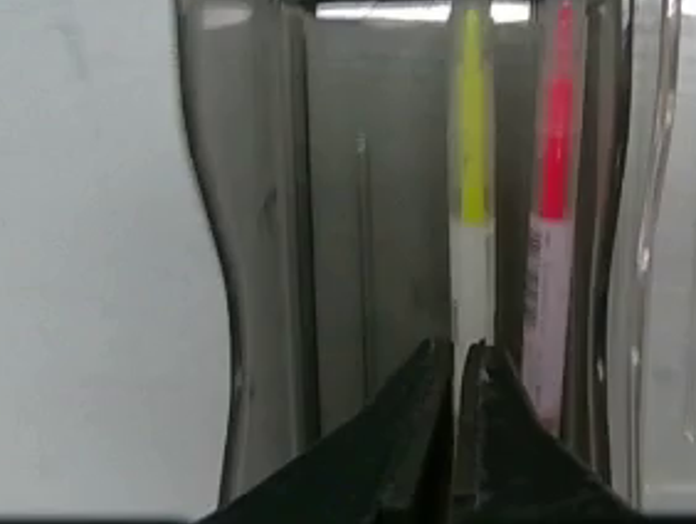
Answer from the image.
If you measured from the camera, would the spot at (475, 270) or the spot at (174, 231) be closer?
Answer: The spot at (475, 270)
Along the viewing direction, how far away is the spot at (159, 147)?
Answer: 9.7 inches
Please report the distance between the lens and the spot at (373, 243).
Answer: 9.6 inches
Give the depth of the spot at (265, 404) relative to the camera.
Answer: 8.9 inches
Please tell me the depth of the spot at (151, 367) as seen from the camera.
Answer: 10.2 inches
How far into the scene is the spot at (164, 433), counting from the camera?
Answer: 10.3 inches
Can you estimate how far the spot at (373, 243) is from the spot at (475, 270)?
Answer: 1.8 inches
